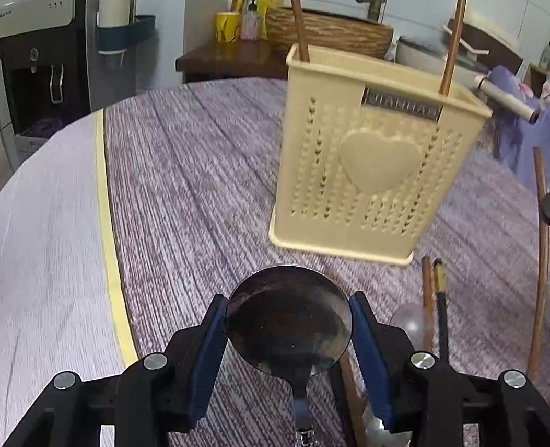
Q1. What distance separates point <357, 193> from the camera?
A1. around 22.9 centimeters

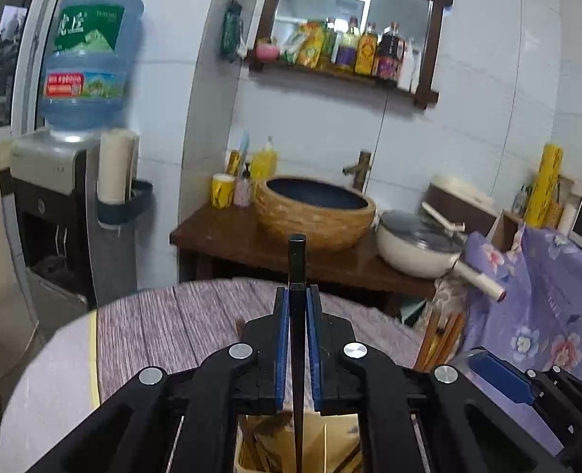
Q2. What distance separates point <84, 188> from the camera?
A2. around 56.0 centimeters

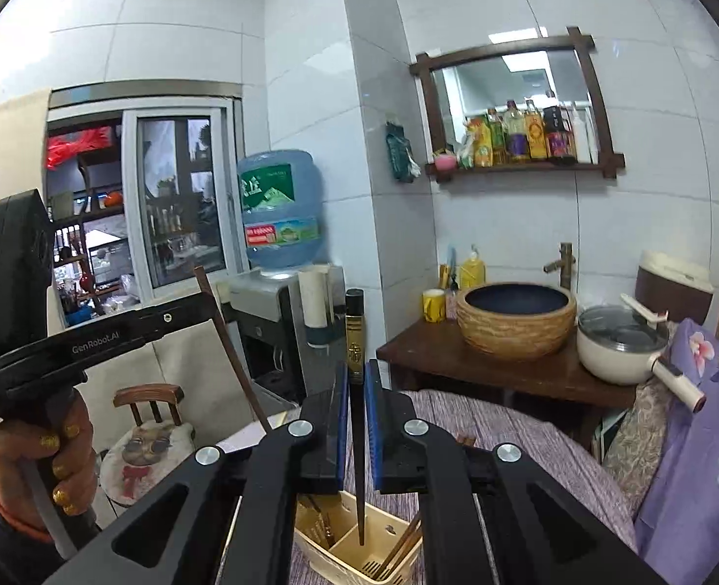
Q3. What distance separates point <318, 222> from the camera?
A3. around 100.5 centimeters

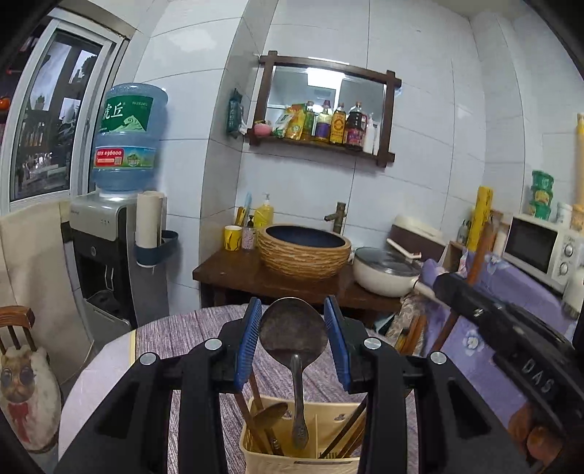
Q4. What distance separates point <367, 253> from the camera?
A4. around 84.8 centimeters

